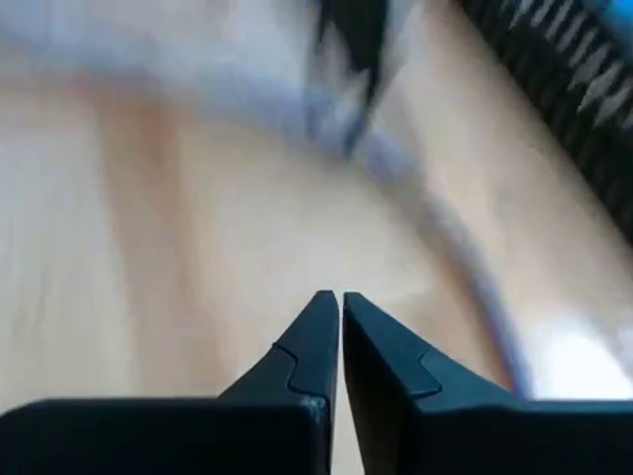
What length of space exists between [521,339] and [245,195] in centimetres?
14.7

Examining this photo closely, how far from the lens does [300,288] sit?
18.0cm

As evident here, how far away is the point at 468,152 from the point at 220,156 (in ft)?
0.483

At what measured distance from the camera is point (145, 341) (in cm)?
15.0

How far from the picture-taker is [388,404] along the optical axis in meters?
0.069

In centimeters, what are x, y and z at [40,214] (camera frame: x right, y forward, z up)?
(-10.4, 15.7, 0.9)

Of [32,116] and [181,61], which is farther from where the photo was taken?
[181,61]

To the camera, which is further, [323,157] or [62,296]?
[323,157]

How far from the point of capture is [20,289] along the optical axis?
144mm

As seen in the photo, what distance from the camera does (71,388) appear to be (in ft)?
0.446

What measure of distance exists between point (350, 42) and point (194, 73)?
106mm

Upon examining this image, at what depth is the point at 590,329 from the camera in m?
0.225

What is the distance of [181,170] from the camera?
0.608 ft

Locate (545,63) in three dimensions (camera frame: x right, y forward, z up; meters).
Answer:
(0.145, 0.276, 0.111)

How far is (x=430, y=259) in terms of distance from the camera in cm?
21.0

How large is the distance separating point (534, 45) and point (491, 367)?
21.0 centimetres

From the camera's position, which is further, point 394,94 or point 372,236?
point 394,94

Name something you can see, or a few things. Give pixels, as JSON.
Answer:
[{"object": "pale wires", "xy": [459, 256]}]
